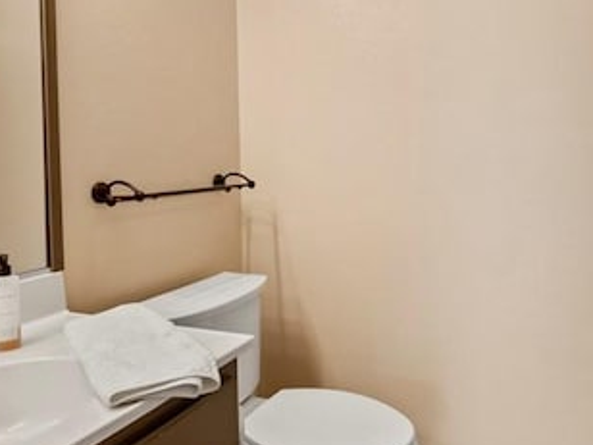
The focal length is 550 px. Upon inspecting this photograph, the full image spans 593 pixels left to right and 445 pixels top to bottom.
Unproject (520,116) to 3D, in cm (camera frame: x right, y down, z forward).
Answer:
(67, -31, 154)

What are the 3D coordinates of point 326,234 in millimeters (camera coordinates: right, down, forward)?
(111, 34, 1907)

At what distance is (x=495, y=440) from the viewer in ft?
5.64

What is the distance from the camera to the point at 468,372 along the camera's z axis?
173 centimetres

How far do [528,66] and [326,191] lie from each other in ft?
2.51

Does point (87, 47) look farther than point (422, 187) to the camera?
No

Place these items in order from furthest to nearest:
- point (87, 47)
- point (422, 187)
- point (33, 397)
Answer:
1. point (422, 187)
2. point (87, 47)
3. point (33, 397)

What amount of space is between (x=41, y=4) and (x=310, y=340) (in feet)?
4.33

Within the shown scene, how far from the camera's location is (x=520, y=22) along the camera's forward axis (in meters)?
1.50

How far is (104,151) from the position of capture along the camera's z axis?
4.91 feet

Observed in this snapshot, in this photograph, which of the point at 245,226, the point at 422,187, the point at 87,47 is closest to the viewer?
the point at 87,47

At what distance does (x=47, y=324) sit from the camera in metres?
1.31

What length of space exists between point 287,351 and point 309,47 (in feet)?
3.56

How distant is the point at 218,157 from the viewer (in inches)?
75.5

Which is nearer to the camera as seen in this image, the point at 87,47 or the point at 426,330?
the point at 87,47

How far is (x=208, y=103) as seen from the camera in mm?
1850

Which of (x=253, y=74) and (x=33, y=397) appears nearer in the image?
(x=33, y=397)

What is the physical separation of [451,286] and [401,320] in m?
0.21

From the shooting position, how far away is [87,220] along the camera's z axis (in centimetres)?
147

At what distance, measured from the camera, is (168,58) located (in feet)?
5.52

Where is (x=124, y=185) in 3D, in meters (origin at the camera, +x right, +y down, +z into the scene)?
(-0.46, -0.11, 1.54)

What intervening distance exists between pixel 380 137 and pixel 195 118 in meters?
0.61

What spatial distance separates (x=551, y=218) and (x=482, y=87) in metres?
0.44
